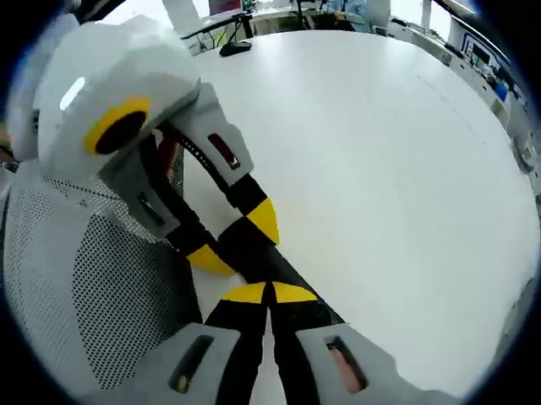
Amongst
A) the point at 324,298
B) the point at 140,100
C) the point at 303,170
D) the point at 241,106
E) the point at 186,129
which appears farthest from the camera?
the point at 241,106

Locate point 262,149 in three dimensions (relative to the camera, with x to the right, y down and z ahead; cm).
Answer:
(-0.8, -6.1, 20.2)

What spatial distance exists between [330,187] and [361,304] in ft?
0.38

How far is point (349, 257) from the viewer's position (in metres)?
0.14

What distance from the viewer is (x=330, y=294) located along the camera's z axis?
0.430 feet

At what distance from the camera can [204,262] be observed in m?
0.13

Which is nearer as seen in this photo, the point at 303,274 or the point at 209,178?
the point at 303,274

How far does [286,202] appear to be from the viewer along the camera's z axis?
17.2 cm

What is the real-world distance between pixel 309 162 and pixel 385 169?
0.09 meters

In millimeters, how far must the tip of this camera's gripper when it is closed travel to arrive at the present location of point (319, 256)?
38

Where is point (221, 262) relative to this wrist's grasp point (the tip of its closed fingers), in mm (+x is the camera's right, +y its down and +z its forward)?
(-50, -6, 8)

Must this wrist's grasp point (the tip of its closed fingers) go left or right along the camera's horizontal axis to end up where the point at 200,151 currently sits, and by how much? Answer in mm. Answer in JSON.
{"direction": "left", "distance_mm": 50}

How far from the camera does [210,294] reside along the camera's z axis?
0.467ft

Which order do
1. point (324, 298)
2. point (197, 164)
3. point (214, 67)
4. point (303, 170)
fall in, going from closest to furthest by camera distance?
point (324, 298) → point (303, 170) → point (197, 164) → point (214, 67)

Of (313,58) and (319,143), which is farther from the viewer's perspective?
(313,58)

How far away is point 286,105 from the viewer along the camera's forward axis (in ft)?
0.76

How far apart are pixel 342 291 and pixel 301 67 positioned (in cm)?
38.2

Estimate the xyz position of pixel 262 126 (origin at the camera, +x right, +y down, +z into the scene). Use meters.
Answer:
(-0.009, -0.100, 0.219)

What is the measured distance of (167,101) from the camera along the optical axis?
53 mm

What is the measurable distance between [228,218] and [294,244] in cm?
6.9

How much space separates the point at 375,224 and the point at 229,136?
147mm

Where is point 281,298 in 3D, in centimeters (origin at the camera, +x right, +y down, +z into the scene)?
(0.6, 5.1, 8.5)

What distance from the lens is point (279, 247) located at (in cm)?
15.5

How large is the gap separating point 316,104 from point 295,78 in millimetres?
92

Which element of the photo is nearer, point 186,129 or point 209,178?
point 186,129

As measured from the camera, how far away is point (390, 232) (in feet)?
0.46

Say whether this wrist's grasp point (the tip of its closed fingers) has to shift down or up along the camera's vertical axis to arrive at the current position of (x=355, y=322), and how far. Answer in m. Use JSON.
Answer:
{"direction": "down", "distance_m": 0.049}
